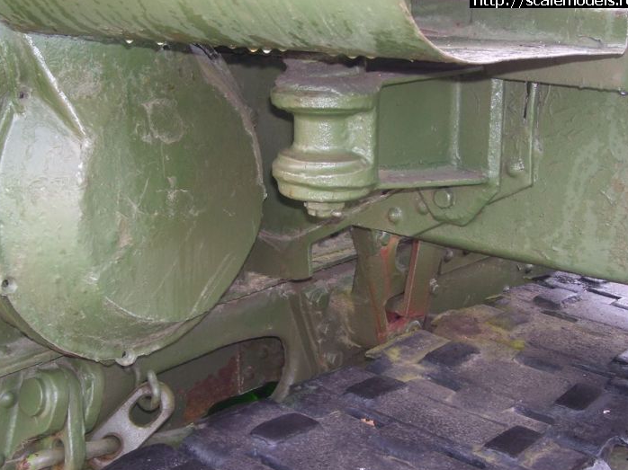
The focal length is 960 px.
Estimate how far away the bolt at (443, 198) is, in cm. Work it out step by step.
Edge pixels: (432, 198), (454, 198)
Physical span ≈ 2.9 cm
Span in the image = 454 − 432 = 22 px
Distance from the camera = focal length × physical span ÷ span in the image = 960 × 2.9 ÷ 22 = 126.5 cm
